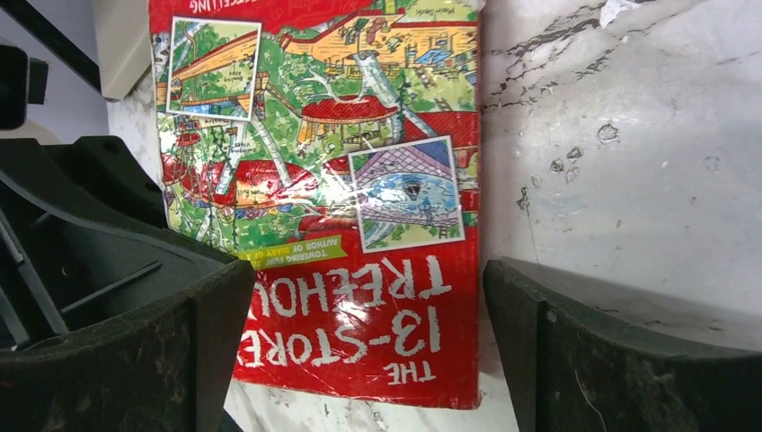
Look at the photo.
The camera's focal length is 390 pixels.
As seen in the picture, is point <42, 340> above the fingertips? Nope
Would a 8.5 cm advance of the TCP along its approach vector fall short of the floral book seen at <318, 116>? Nope
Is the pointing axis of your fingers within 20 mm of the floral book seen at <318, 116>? Nope
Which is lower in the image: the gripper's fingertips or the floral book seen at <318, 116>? The gripper's fingertips
